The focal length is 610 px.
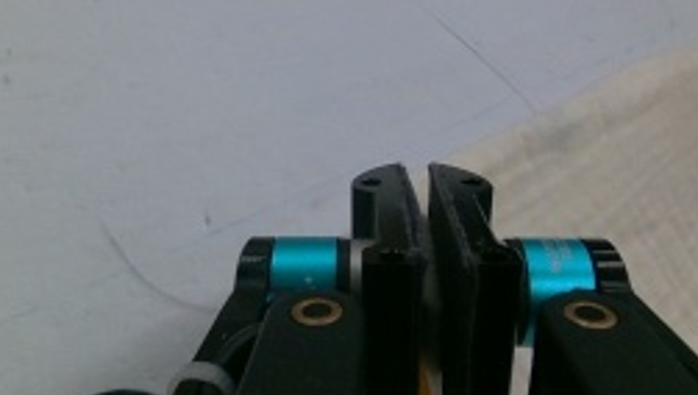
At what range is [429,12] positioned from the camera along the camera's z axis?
238mm

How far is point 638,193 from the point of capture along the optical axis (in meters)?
0.197

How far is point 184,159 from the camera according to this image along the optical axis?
0.163 meters

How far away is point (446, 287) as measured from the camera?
86 millimetres

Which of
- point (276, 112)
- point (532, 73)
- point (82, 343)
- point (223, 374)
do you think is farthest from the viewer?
point (532, 73)

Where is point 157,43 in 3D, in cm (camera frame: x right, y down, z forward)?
(-6.1, -4.9, 19.1)

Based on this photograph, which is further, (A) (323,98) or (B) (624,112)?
(B) (624,112)

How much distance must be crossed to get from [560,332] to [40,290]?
0.364 feet

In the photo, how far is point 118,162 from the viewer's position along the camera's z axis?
0.158 meters

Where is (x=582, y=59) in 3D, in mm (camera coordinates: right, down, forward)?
(94, -56, 241)

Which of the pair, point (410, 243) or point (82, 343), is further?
point (82, 343)

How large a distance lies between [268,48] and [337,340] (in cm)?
15.3

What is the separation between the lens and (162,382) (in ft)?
0.410

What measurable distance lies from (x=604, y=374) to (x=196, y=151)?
0.129m

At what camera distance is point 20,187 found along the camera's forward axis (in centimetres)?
14.7

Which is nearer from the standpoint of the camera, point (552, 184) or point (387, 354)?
point (387, 354)

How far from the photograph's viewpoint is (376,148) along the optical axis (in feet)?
0.599

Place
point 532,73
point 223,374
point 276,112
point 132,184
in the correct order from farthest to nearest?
point 532,73 → point 276,112 → point 132,184 → point 223,374

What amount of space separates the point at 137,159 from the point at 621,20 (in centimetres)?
22.2

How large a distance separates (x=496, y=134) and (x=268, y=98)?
0.075 metres

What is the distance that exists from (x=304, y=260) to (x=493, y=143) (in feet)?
0.418

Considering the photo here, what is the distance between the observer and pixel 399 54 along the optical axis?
215 mm

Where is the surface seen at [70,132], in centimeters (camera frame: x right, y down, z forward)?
(-7.4, -1.7, 16.1)
